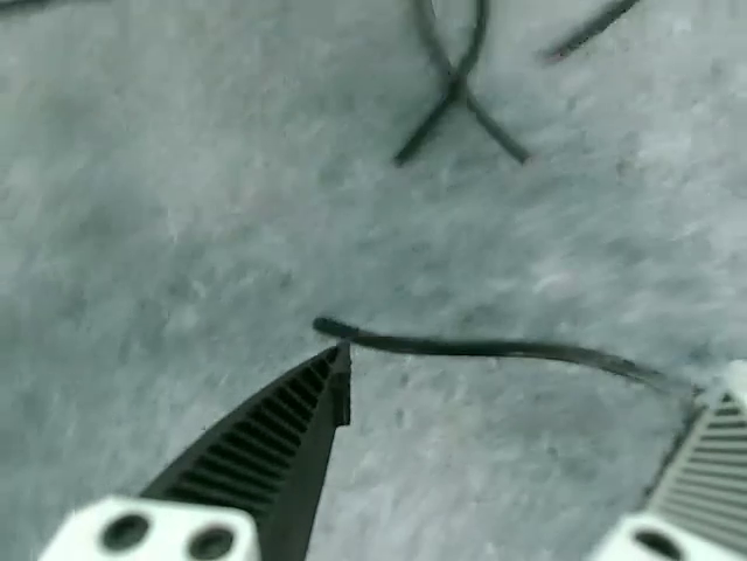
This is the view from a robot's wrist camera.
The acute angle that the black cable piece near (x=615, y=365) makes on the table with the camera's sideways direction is 7°.
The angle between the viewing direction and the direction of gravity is 9°.
